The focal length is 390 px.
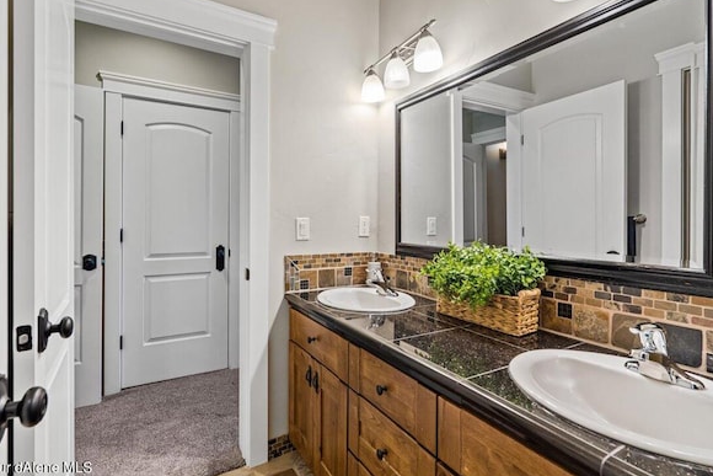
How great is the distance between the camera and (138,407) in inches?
98.4

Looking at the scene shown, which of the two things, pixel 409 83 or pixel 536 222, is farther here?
pixel 409 83

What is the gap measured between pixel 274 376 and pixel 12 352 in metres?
1.37

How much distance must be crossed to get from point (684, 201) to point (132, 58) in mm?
3135

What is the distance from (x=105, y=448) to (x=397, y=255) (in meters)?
1.83

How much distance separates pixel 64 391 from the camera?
4.27 ft

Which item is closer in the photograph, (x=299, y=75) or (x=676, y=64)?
(x=676, y=64)

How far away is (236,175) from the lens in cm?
306

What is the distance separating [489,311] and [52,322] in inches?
51.4

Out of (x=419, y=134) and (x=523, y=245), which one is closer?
(x=523, y=245)

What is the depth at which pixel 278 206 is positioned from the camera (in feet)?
6.50

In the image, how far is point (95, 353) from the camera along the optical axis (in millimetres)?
2570

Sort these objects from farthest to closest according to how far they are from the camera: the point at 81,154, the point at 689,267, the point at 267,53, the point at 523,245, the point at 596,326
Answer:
the point at 81,154 > the point at 267,53 > the point at 523,245 > the point at 596,326 > the point at 689,267

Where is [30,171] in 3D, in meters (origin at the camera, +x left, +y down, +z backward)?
(0.68, -0.14, -0.82)

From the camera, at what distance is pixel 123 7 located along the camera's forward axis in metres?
1.61

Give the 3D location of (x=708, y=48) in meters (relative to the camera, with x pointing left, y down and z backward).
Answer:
(-0.87, -0.47, -0.94)

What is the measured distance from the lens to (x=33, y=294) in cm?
83

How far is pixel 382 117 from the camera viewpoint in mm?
2241

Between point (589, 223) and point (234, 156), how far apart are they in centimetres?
257

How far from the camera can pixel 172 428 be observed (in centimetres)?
226

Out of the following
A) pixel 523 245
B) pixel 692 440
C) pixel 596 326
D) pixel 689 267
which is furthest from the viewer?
pixel 523 245

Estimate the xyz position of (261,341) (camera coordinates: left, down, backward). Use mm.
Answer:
(468, 507, -1945)

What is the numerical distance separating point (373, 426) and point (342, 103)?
161 cm
